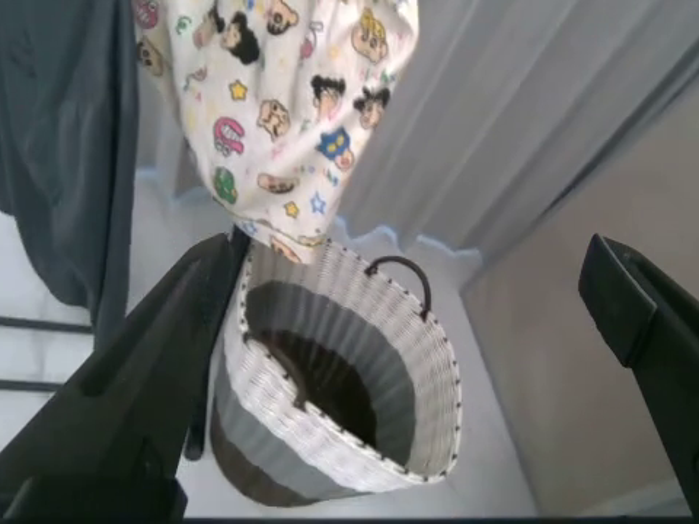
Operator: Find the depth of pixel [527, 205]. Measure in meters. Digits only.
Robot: 1.73
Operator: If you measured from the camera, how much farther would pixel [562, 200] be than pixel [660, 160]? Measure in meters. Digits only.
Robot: 0.32
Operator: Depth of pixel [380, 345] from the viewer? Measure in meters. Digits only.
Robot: 1.03
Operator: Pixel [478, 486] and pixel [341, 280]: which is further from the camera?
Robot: pixel [478, 486]
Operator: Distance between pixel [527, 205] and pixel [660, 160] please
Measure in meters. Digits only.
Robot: 0.56
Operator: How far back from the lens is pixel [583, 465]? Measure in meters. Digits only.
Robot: 1.27
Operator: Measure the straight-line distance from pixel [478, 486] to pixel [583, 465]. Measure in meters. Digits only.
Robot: 0.30
